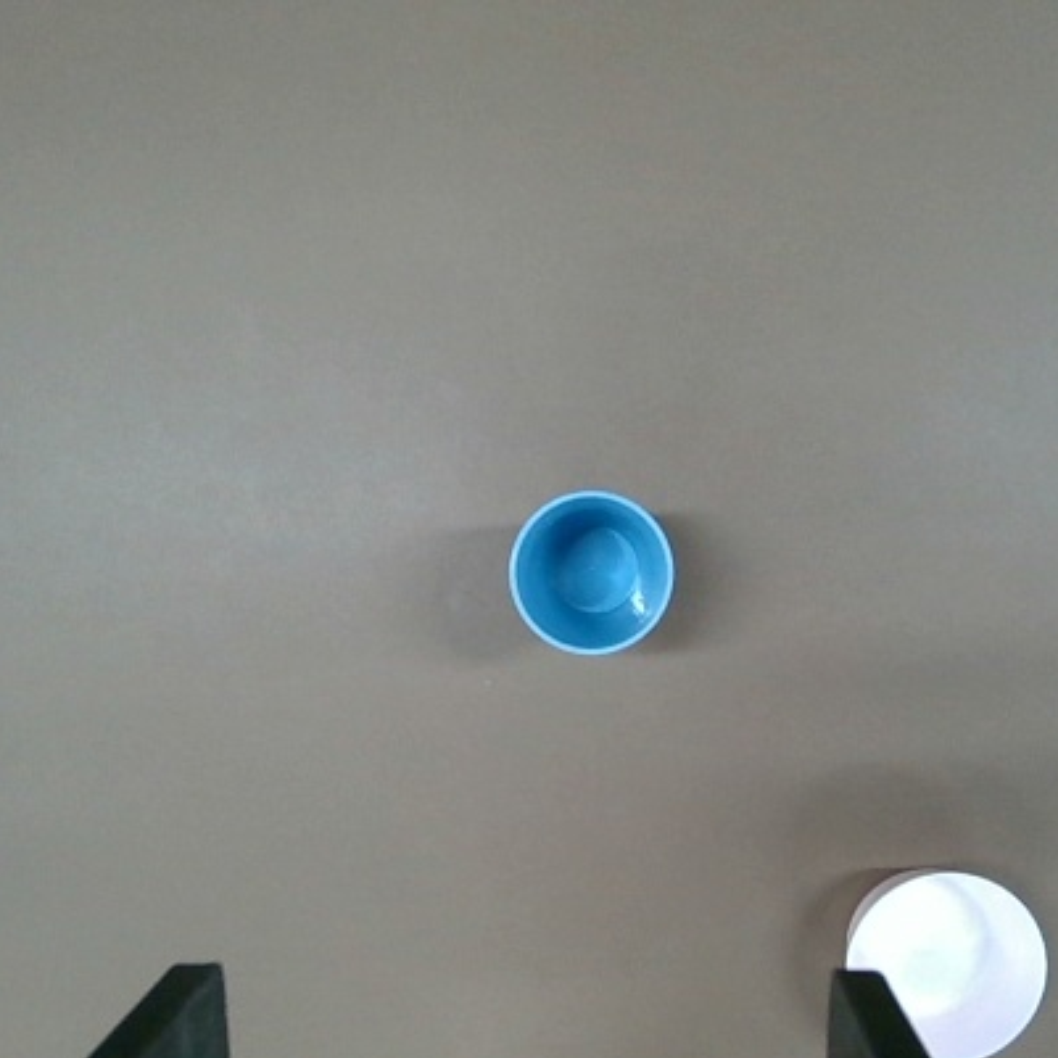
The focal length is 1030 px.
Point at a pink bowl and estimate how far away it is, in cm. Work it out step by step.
Location: (948, 966)
Endpoints: (884, 881), (1023, 1029)
Size in the image = √((1023 − 884)² + (1029 − 881)²) = 203 px
Real size ≈ 12.4 cm
Depth = focal length × real size ÷ size in the image = 1030 × 12.4 ÷ 203 = 62.9 cm
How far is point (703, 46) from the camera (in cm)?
59.4
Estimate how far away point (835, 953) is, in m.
0.638
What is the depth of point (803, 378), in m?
0.610
